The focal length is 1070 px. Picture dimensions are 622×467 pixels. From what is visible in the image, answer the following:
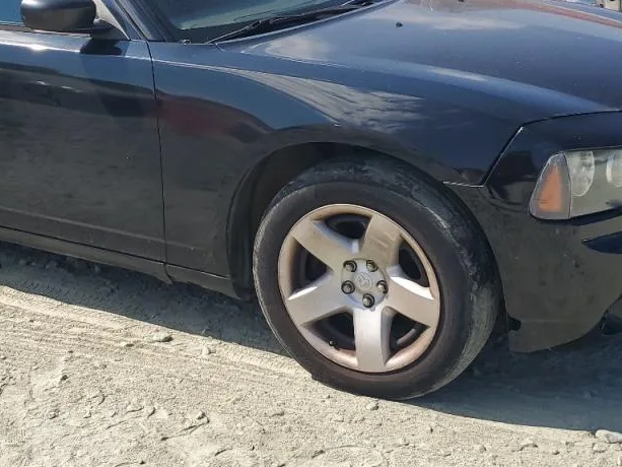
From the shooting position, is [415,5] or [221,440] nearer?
[221,440]

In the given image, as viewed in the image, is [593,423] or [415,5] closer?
[593,423]

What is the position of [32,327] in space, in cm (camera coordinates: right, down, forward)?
(-107, 36, 409)

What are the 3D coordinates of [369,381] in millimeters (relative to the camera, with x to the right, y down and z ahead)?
(185, 471, 3515)

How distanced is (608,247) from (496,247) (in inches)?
12.5

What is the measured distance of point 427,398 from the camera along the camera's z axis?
11.7 feet

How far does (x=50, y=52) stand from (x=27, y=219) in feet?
2.24

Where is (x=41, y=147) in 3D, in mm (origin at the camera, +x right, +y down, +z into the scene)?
(-1012, -319, 3929)

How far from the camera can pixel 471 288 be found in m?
3.25

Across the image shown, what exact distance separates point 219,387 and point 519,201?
1201 mm

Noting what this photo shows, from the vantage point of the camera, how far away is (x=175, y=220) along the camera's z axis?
3.74m

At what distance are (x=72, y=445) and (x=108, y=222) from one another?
36.0 inches

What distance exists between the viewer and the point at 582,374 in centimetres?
373

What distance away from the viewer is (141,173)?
3.74 m

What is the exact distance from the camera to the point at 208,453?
10.7 feet

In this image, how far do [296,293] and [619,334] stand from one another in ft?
3.32

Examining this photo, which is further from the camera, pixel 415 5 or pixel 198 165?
pixel 415 5

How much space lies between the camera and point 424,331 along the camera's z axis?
3.39 metres

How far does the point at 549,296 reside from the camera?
3247 millimetres

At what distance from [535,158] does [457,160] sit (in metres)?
0.22

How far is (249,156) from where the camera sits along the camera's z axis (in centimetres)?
351
